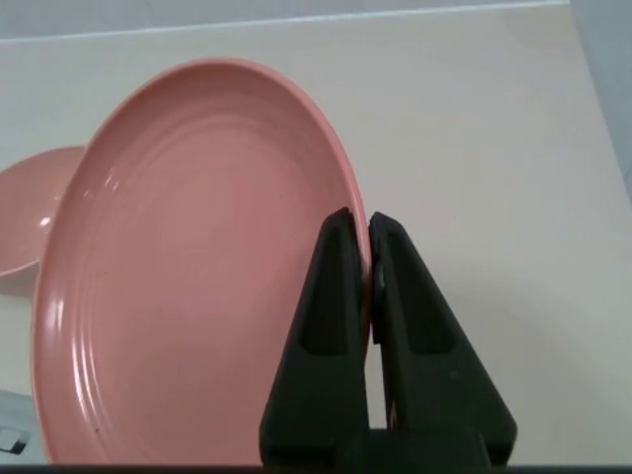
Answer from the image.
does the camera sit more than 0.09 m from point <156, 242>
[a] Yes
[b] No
a
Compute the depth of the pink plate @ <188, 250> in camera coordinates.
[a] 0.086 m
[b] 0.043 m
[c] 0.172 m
c
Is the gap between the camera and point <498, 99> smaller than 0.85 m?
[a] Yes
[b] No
a
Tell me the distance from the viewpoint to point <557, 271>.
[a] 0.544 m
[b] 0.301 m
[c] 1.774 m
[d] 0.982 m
b
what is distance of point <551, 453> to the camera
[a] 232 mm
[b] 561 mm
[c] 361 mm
a
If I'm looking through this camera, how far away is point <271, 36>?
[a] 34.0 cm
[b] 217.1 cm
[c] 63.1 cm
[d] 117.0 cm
c
